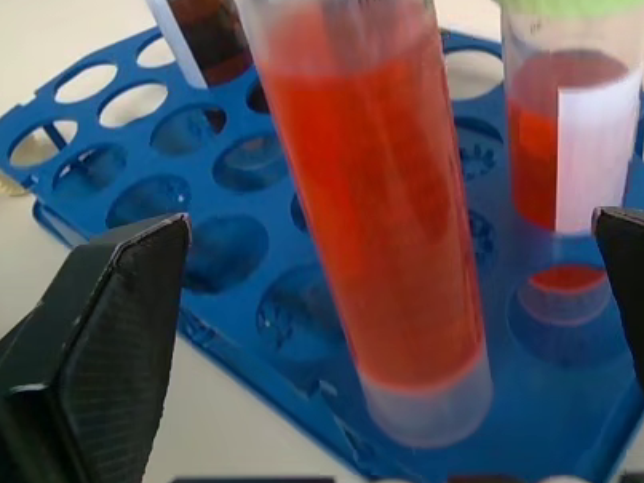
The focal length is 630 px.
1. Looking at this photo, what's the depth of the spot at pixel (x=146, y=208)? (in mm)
204
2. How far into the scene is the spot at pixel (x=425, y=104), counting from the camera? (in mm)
87
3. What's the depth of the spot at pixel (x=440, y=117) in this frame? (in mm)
90
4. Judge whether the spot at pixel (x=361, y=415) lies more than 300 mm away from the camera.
no
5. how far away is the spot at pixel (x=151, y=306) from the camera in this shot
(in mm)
86
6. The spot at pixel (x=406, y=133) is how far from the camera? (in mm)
87
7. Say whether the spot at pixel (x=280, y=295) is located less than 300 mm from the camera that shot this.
yes
